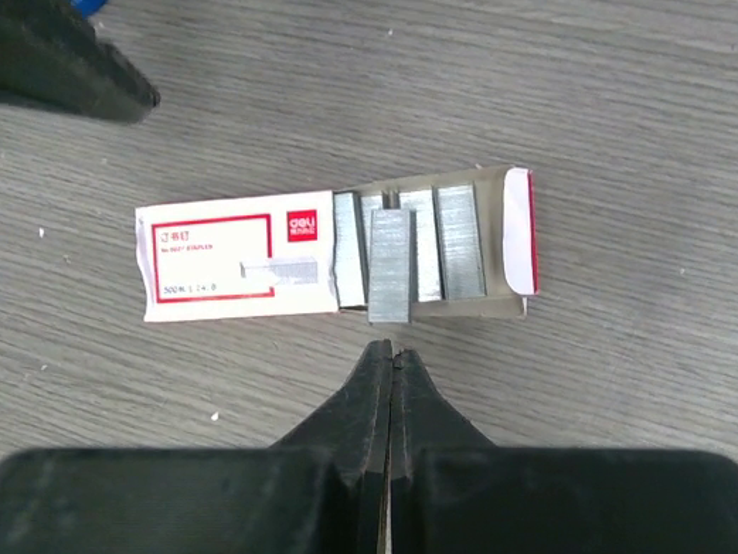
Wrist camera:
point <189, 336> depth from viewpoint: 197 mm
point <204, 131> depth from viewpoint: 197 mm
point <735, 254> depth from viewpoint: 159 mm
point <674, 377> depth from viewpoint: 161 mm
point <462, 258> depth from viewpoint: 174 mm
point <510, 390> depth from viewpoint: 172 mm
